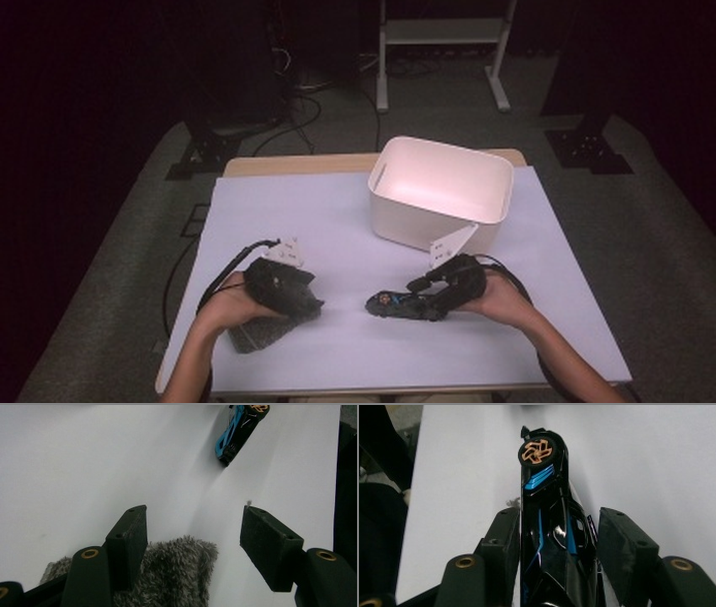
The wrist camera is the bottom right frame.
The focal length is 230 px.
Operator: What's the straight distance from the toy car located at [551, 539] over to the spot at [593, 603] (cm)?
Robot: 2.9
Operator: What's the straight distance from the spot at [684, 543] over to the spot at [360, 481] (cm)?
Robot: 149.0
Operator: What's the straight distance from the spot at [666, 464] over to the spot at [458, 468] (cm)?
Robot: 18.2
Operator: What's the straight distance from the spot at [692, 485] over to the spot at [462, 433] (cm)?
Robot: 21.7
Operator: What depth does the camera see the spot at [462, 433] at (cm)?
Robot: 23.9
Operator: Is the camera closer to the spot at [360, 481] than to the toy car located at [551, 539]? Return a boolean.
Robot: false
